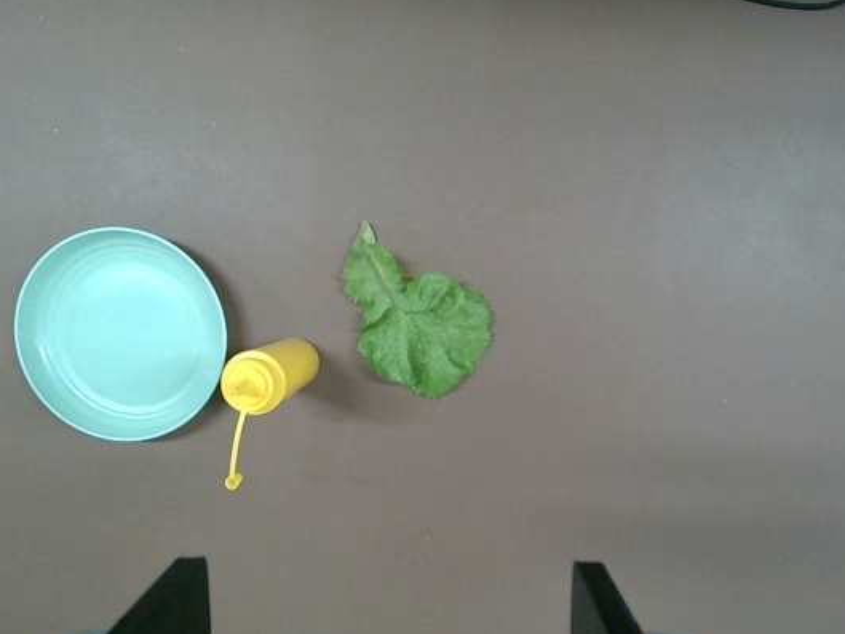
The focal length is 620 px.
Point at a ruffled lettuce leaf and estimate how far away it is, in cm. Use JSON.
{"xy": [419, 326], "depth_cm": 57.1}
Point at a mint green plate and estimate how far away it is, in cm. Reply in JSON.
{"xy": [122, 336], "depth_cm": 58.6}
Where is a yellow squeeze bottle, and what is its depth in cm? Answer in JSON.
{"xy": [269, 377], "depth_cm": 44.0}
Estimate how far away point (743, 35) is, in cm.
54.5
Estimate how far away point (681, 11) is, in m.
0.54
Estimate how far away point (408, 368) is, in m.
0.57
